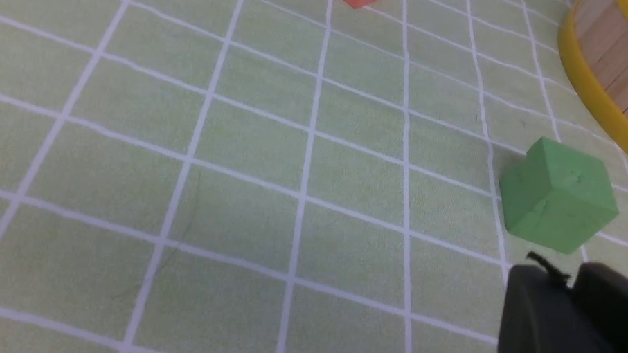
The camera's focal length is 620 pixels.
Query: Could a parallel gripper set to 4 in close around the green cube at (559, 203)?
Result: Yes.
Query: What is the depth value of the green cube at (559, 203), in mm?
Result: 277
